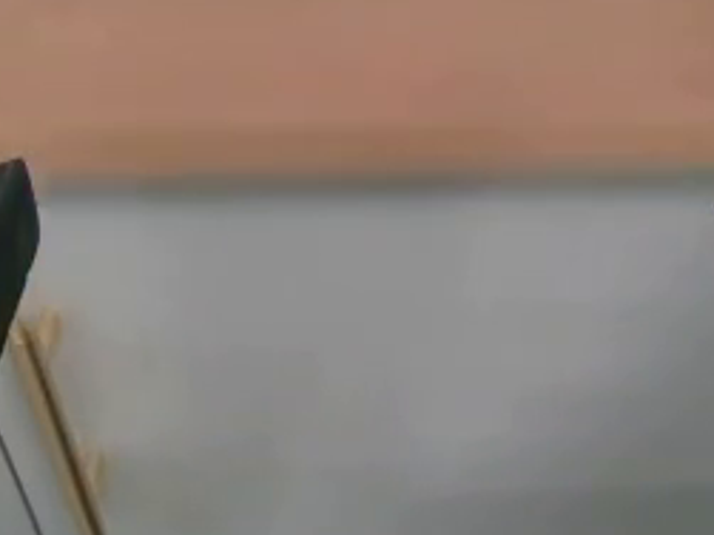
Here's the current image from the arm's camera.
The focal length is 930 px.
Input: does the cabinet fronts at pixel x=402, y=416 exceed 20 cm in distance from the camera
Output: Yes.
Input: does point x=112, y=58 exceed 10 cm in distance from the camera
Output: Yes.
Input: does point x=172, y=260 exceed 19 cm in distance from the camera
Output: Yes.
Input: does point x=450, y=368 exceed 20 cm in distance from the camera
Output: Yes.
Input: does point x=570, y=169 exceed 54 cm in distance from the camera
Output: No.
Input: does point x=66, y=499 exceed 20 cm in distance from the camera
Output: Yes.
